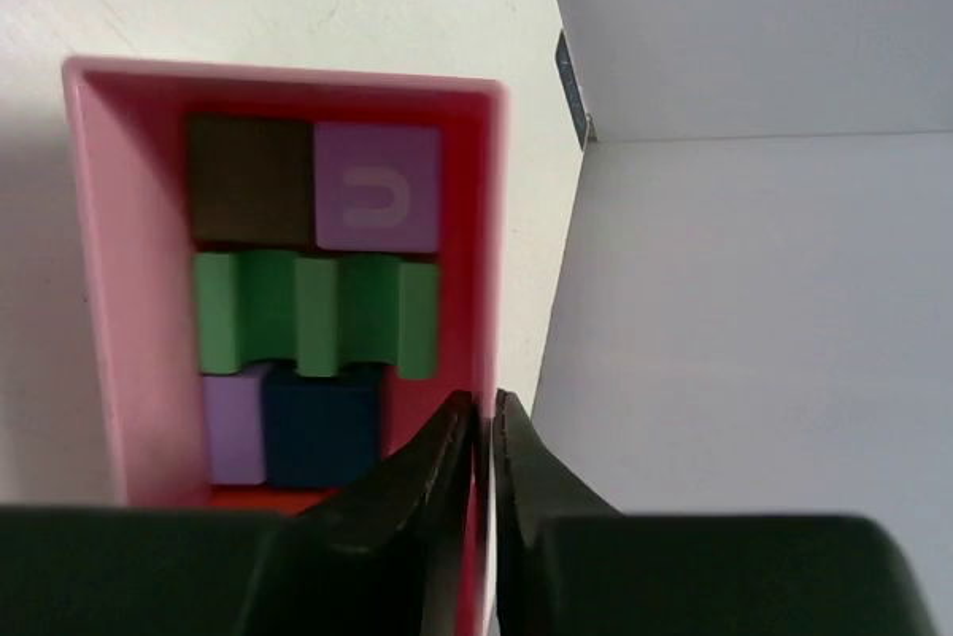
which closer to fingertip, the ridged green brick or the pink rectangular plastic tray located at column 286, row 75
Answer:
ridged green brick
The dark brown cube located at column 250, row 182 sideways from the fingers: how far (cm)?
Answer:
left by 5.1
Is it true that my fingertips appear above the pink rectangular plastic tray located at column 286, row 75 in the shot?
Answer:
no
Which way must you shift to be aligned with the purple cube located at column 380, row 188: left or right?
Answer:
left
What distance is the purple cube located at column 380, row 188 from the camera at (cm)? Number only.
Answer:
13.9
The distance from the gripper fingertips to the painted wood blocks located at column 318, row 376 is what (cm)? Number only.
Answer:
4.1
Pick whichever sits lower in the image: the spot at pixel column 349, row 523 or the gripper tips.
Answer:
the spot at pixel column 349, row 523
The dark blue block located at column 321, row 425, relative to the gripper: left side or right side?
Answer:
left
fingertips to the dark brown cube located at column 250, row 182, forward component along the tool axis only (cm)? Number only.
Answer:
3.0
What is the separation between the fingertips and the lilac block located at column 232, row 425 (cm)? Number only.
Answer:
6.1
